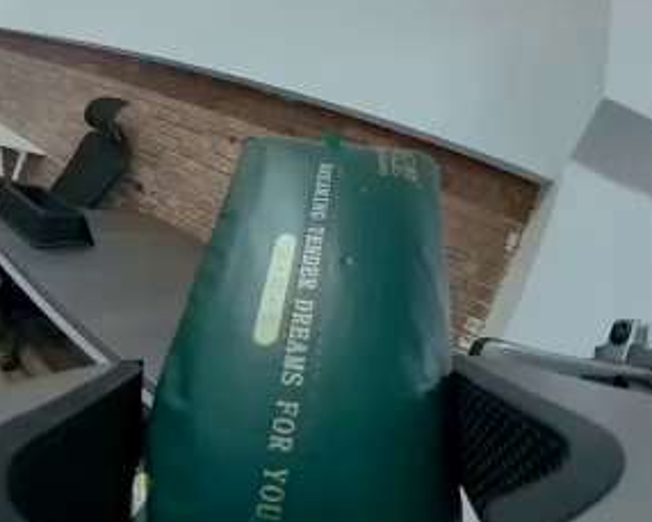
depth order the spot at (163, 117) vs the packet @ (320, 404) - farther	spot at (163, 117)
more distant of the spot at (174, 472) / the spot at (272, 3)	spot at (272, 3)
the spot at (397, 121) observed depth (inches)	40.1
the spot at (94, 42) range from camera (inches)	49.8
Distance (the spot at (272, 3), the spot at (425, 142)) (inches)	31.1
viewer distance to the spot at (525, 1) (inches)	34.3
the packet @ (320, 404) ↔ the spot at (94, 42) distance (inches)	78.2
